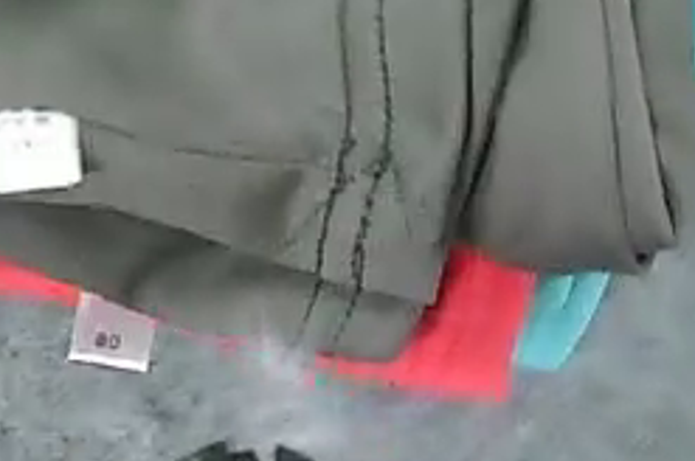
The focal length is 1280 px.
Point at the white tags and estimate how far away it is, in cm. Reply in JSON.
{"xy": [23, 150], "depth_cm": 18.7}
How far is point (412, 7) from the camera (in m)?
0.18
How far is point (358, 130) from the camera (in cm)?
19.0
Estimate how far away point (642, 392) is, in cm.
32.1
